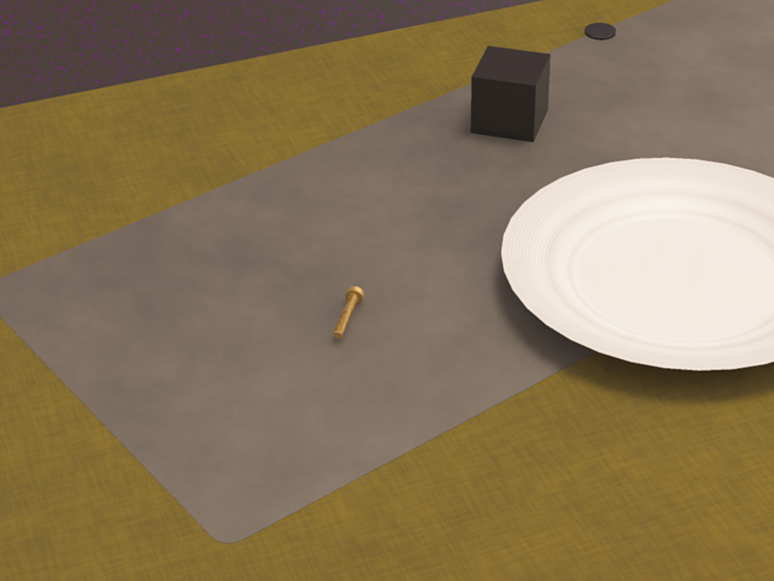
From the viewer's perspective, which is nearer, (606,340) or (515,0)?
(606,340)

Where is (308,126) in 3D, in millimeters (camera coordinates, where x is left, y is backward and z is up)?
(48, -1047, 99)

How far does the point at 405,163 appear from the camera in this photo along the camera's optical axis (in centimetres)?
101.1

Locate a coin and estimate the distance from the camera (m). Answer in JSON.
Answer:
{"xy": [600, 31], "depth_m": 1.131}

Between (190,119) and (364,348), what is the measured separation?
9.84 inches

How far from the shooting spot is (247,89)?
1.083m

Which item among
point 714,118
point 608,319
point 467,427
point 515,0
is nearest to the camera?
point 467,427

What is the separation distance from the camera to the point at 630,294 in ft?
2.952

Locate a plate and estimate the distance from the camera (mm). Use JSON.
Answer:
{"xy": [651, 261], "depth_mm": 923}

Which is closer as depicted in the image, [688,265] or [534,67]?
[688,265]

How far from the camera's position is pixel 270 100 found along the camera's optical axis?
1.072 metres

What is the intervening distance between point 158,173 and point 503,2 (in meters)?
0.582

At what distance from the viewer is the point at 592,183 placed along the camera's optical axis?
96.4 cm

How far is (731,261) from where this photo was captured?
36.30 inches

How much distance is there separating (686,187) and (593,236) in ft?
0.216

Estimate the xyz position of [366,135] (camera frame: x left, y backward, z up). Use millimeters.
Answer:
(12, -1037, 93)

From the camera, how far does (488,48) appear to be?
1.040m

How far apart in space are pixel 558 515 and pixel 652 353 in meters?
0.110

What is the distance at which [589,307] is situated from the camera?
890mm
